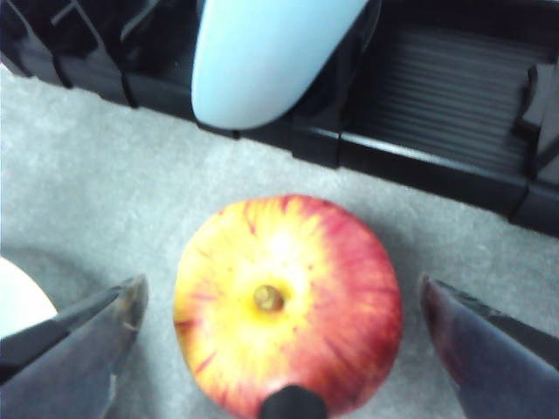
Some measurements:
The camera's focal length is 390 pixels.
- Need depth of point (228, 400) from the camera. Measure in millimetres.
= 101
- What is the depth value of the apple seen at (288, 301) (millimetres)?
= 105
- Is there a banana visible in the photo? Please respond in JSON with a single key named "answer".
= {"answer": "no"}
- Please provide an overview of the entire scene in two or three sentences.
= A red and yellow apple rests on a grey surface, with the dark fingers of a gripper on either side of it. Behind it is a black rack-like object with a smooth, pale blue item resting in it. Part of a pale, rounded object is visible at the left edge.
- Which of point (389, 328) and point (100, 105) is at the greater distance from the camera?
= point (100, 105)
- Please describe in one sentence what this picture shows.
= The picture shows a red and yellow apple on a grey surface between two dark gripper fingers, with a black rack-like object holding a pale blue item behind it.
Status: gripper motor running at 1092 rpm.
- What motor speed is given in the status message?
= The stated motor speed is 1092 rpm.
